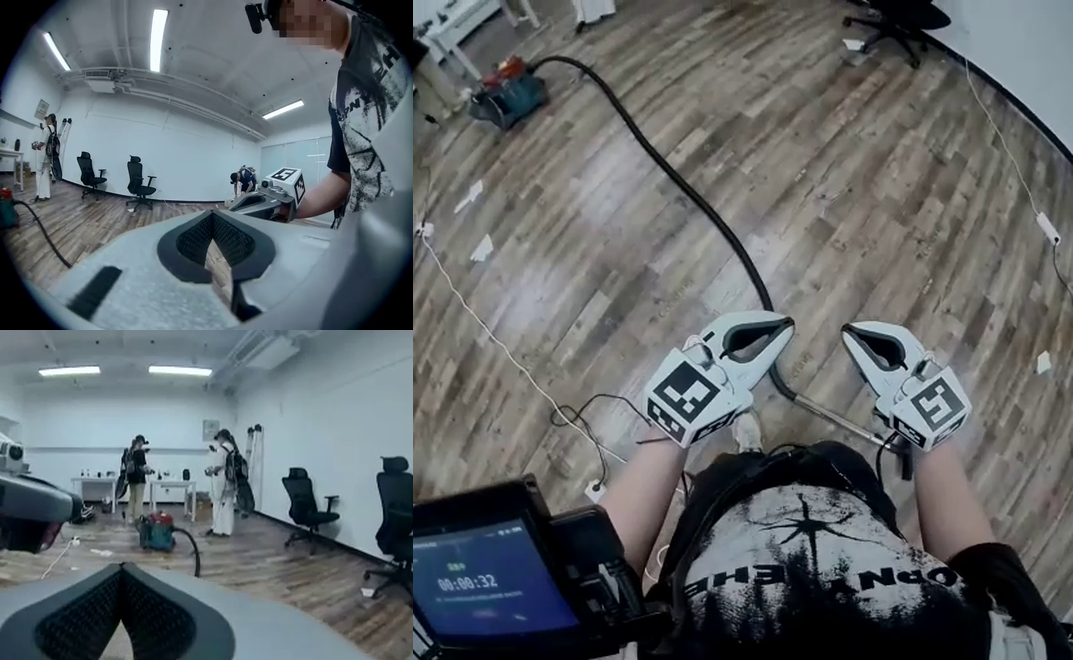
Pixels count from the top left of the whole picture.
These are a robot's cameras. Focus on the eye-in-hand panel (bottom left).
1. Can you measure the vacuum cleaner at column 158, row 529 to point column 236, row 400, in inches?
169.9
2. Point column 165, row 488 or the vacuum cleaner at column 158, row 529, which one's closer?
vacuum cleaner at column 158, row 529
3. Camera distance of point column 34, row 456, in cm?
351.4
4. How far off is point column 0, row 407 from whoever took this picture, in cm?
232.9
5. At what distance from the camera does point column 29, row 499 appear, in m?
0.111
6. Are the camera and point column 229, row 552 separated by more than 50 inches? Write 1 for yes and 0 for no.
1
